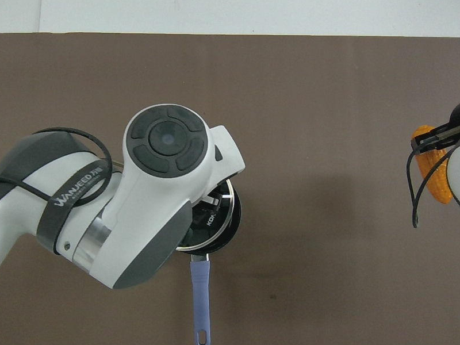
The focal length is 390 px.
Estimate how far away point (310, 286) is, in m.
0.853
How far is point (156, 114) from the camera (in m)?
0.339
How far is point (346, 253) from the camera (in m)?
0.861
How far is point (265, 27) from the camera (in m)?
0.938
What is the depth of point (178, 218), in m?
0.370
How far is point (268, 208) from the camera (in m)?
0.882
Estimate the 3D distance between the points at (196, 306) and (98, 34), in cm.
65.7
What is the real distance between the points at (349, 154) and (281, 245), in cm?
25.9
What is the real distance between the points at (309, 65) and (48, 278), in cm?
76.2
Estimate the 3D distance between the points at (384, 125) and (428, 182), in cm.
40.4
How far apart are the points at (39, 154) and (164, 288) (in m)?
0.556
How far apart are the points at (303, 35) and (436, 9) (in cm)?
33.2
